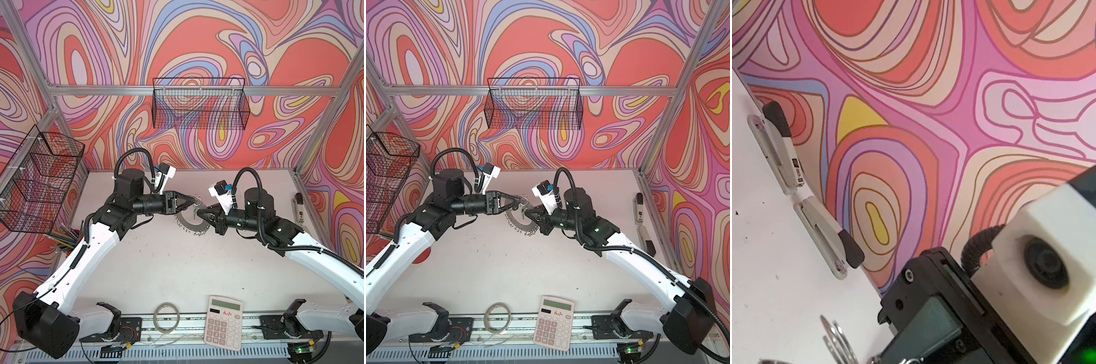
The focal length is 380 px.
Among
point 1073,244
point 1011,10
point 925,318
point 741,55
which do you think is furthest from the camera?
point 741,55

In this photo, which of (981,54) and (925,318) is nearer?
(925,318)

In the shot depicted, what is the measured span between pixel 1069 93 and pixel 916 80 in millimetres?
247

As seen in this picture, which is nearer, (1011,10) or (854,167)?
(1011,10)

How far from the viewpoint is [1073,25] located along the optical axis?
639 millimetres

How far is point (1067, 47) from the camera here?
2.119ft

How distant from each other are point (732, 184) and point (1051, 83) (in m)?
0.523

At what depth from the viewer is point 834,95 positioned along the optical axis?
0.755 m

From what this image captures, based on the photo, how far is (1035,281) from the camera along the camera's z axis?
5.46 inches

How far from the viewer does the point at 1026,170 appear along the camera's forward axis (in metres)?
0.697

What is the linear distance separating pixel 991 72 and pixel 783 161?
1.239 ft

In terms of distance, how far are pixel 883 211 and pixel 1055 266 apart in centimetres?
66.4

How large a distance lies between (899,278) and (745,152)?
51.4cm

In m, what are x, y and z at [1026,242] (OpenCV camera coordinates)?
(0.037, 0.020, 0.136)

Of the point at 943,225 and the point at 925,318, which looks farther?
the point at 943,225

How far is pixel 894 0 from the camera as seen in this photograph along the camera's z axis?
694mm

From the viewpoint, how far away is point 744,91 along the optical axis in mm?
708

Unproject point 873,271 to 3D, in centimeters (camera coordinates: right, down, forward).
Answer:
(-9.4, 18.9, 82.5)

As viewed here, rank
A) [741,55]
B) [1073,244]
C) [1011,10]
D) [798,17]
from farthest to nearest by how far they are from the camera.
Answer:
1. [741,55]
2. [798,17]
3. [1011,10]
4. [1073,244]

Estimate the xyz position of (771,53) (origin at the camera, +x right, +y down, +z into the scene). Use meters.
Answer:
(-0.295, -0.243, 0.773)

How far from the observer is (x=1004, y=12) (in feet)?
2.156

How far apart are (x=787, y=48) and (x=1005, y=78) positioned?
42.0 centimetres

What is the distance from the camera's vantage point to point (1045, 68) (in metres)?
0.658
